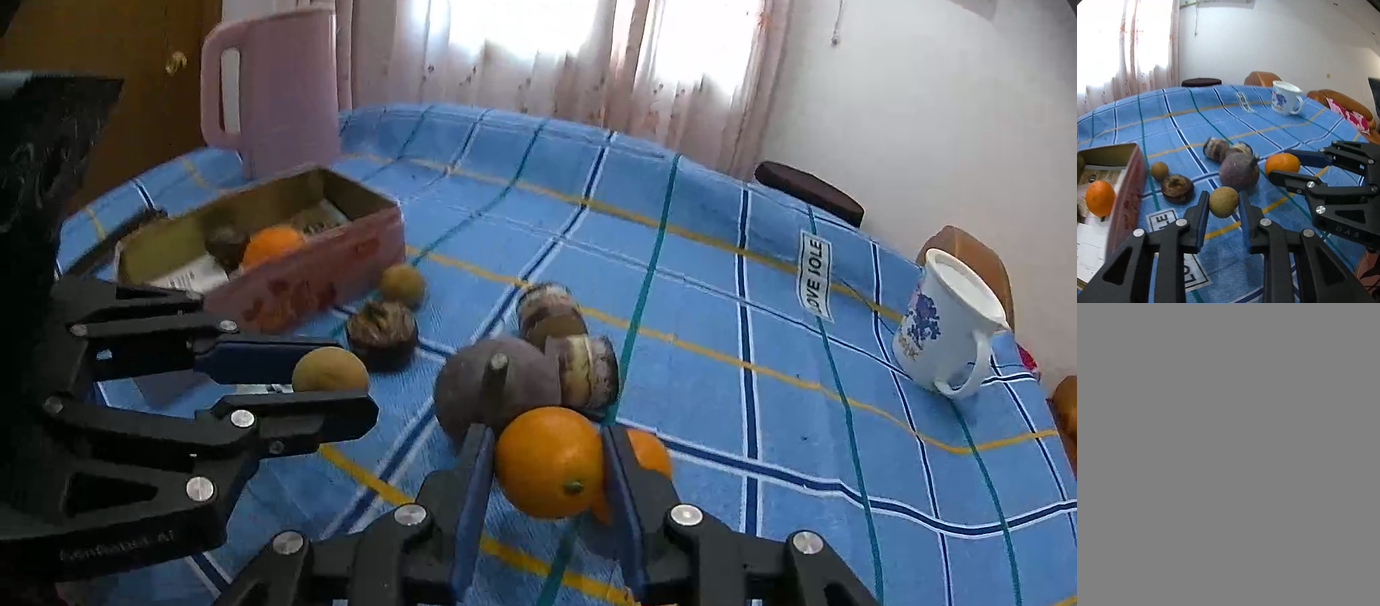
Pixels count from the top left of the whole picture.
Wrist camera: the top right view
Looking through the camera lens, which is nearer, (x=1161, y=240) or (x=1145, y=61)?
(x=1161, y=240)

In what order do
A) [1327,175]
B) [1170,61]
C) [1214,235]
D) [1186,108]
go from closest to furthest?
1. [1214,235]
2. [1327,175]
3. [1186,108]
4. [1170,61]

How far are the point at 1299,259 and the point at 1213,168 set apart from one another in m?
0.168

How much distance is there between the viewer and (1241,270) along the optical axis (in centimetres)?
9.7

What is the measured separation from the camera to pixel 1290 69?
207.4cm

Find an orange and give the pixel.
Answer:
[1099,198]

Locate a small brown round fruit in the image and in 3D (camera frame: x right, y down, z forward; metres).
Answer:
(1224,201), at (-0.003, 0.037, 0.102)

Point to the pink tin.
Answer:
(1131, 177)

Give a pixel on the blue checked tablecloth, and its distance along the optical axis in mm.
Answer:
(1181, 121), 324 mm

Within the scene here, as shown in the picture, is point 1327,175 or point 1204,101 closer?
point 1327,175

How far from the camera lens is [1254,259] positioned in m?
0.107

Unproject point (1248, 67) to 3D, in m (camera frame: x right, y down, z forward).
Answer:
(0.346, -1.440, 2.137)

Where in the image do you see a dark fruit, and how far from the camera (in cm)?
[1178,187], 15.0 cm

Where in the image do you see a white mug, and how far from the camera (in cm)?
[1285, 100], 40.6 cm

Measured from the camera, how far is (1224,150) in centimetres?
20.7

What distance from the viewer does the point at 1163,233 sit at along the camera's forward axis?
63 mm

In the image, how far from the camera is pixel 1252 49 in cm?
193.4

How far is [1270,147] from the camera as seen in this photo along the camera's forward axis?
0.264m

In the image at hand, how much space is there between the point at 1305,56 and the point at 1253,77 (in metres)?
1.468

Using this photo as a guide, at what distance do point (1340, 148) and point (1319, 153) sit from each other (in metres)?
0.035

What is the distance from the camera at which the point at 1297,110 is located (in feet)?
1.352

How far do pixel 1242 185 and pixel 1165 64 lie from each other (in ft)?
7.085

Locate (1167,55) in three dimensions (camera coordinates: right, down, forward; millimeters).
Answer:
(-873, -1437, 1613)
